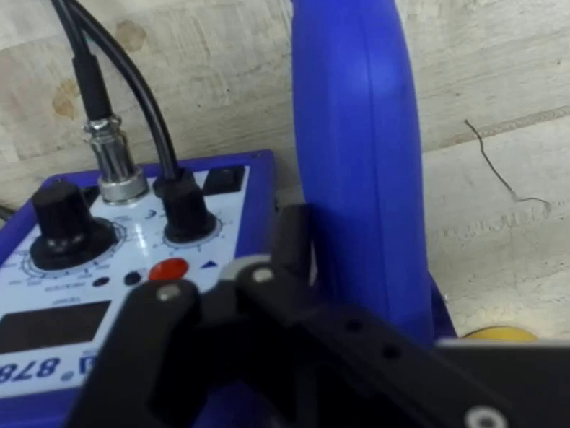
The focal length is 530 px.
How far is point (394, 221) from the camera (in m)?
0.148
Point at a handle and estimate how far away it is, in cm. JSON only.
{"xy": [358, 128], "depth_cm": 14.1}
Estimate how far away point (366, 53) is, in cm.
14.0
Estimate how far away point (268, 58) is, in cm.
22.7
